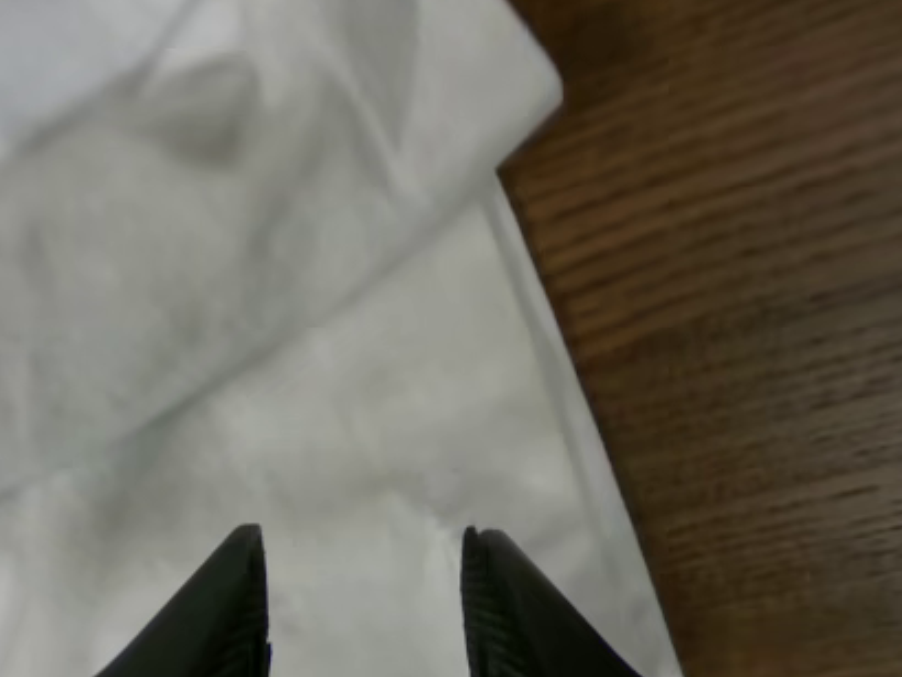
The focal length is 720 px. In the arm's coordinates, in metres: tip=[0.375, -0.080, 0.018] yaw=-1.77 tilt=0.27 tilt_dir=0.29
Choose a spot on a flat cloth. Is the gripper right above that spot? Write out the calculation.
Flat cloth: at (14, 236)
Going straight down, the gripper lands at: (402, 466)
Error right in the picture ≈ -0.071 m
Error up in the picture ≈ 0.039 m
Picture right, in the arm's axes = (cos(yaw), sin(yaw)) = (cos(-1.77), sin(-1.77)) = (-0.198, -0.980)
Picture up, in the arm's axes = (-sin(yaw), cos(yaw)) = (0.980, -0.198)
Move = error right × picture right + error up × picture up = -0.071 × (-0.198, -0.980) + 0.039 × (0.980, -0.198) = (0.052, 0.062) m
Target = tip + move = (0.375, -0.080) + (0.052, 0.062) = (0.427, -0.018) m
Distance to move = √(0.052² + 0.062²) = 0.081 m
Lined up (within 0.02 m)? 0.081 ≥ 0.02, so no
